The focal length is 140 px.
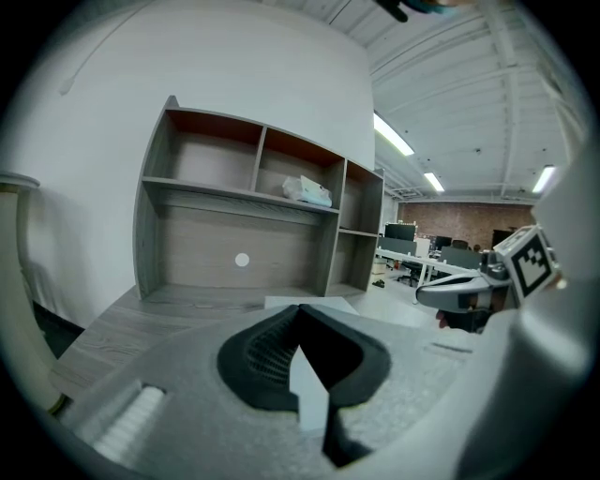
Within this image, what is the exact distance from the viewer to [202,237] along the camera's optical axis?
423 mm

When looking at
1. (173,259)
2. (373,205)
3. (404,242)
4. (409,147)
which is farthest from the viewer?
(404,242)

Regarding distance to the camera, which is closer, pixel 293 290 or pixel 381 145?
pixel 293 290

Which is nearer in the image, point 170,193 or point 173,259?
point 170,193

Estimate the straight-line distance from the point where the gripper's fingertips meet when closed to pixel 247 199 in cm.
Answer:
39.4

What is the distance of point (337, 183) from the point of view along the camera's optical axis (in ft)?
1.657

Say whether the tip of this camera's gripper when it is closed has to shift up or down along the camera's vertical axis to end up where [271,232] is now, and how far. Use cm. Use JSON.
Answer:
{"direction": "up", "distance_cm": 7.0}

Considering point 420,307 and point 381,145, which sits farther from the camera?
point 381,145

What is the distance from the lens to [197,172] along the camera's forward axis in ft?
1.272

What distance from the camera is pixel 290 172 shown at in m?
0.528

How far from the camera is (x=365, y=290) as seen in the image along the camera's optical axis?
628mm

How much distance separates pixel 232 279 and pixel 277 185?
39.1 centimetres

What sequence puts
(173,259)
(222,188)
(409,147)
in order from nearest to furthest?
(222,188)
(173,259)
(409,147)

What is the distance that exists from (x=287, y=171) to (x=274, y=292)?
47.1cm

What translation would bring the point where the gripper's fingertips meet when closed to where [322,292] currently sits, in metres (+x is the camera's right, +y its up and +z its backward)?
(0.082, -0.164, -0.415)

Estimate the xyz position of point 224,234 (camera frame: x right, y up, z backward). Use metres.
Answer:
(-0.259, 0.005, -0.453)

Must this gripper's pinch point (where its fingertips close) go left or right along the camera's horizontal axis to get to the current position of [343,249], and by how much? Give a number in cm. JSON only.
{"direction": "right", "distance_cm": 21.2}

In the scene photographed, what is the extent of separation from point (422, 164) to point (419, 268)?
2.465 meters

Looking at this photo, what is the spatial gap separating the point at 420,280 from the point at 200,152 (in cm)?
290.6

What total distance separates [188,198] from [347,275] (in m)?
0.777

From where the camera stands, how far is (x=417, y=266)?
2704mm

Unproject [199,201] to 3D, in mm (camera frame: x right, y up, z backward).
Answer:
(-326, 115, -396)

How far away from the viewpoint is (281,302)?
14.80 inches

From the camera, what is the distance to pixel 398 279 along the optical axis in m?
3.053

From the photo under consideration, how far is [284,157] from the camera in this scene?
50.8 centimetres

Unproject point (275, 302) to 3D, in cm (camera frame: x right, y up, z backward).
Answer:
(-6.9, -18.4, -36.9)

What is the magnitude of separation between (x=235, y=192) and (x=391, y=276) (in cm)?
423.5
